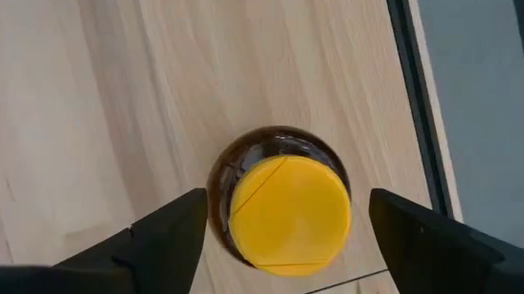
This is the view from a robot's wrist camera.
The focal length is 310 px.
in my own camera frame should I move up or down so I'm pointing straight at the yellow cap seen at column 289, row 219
down
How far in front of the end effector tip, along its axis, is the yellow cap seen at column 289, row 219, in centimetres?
0.9
